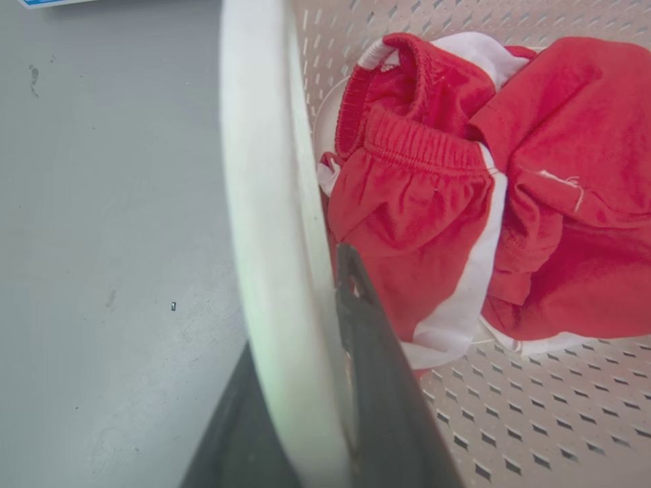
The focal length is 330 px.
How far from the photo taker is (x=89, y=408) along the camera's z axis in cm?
41.5

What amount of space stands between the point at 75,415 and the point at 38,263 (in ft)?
0.636

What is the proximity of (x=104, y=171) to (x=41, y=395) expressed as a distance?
290mm

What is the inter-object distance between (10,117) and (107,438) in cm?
41.7

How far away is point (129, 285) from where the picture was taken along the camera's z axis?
41.9 centimetres

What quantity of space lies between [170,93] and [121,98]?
0.061 metres

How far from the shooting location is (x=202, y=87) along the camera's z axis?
16.58 inches

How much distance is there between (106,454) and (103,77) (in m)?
0.464

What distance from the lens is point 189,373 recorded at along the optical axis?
0.410 metres

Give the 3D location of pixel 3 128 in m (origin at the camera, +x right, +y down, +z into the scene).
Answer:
(-0.400, -0.144, 0.401)

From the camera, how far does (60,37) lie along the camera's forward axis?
0.404m

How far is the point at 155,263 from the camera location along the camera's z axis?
42.1 centimetres

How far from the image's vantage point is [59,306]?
0.413m

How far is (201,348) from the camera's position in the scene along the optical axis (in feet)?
1.371

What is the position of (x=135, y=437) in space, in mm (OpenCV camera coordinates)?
(-212, 216, 375)

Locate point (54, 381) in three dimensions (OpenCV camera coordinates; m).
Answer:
(-0.335, 0.171, 0.413)

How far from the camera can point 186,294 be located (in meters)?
0.424

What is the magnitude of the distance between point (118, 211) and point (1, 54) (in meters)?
0.249
